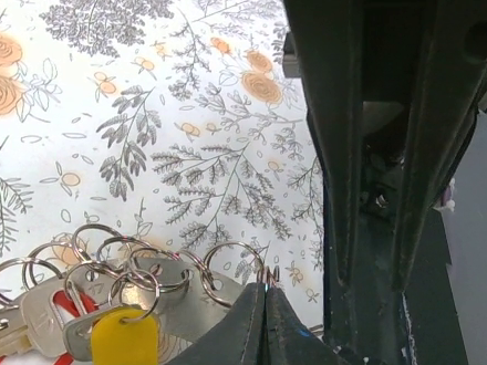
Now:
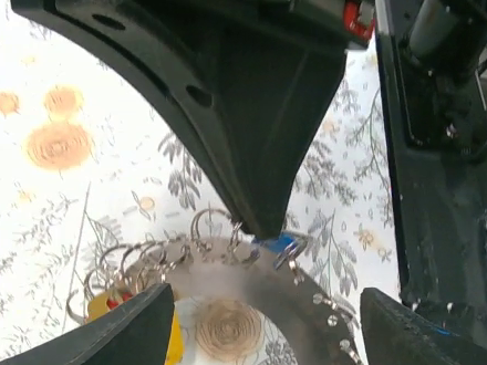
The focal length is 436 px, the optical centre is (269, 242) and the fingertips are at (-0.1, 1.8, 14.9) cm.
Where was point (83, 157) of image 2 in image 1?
[5, 110]
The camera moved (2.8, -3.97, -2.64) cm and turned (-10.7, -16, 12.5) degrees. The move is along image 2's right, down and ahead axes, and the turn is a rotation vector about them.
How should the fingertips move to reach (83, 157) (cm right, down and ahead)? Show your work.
Match in image 1: (5, 110)
Lens distortion: small
Without the rotation = (5, 110) rotated by (10.7, 16, -12.5) degrees = (112, 84)
Parallax in y = 84 − 157 = -73 px
Pixels from centre = 84 − 242 = -158 px
Depth = (focal length × move down − pixels from centre × move ahead) / parallax = (436 × (-3.97) − (-158) × (-2.64)) / (-73) = (-1730.92 − 417.12) / (-73) = -2148.04 / (-73) = 29.4 cm
Right of the camera = (x − centre x) × depth / focal length = (83 − 269) × 29.4 / 436 = -12.5 cm
Down from the camera = (y − centre y) × depth / focal length = (157 − 242) × 29.4 / 436 = -5.7 cm
Offset = (right, down, depth) − fingertips = (-12.5, -5.7, 29.4) − (-0.1, 1.8, 14.9) = (-12.4, -7.5, 14.5) cm
Between the fingers? no
